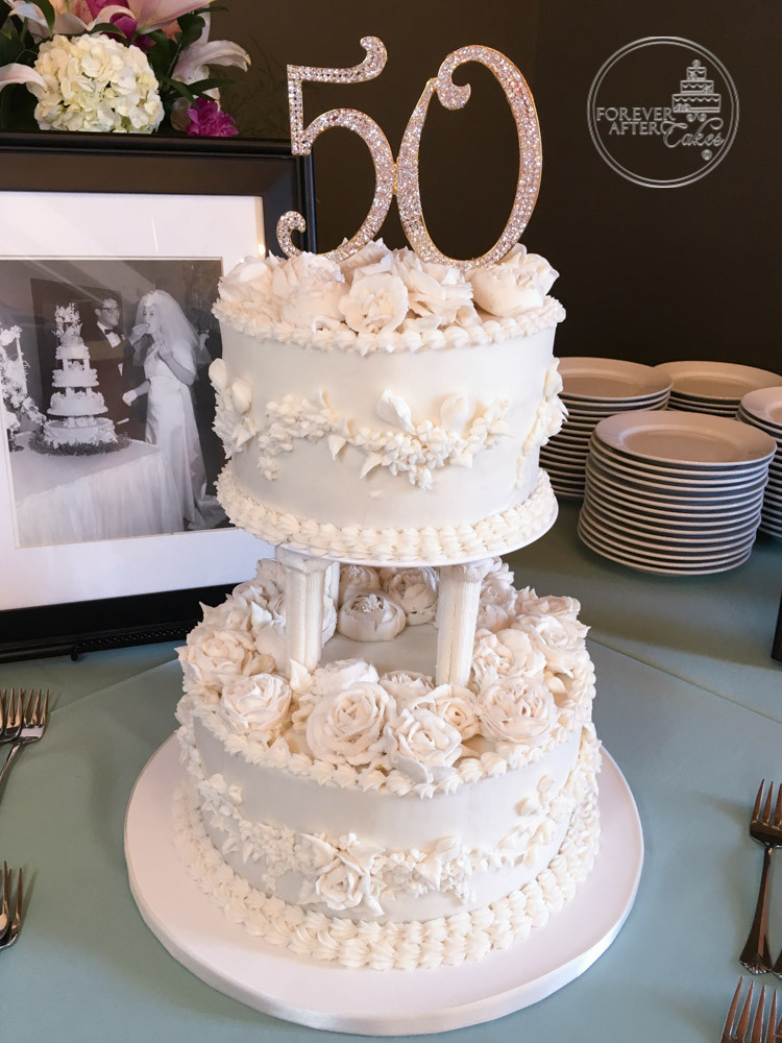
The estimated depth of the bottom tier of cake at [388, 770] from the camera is 910 mm.
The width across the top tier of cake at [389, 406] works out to 210 mm.
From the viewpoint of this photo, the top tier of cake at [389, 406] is 845 mm away.
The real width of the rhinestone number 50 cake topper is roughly 157 mm.
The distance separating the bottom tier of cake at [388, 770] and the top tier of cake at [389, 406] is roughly 235 mm.
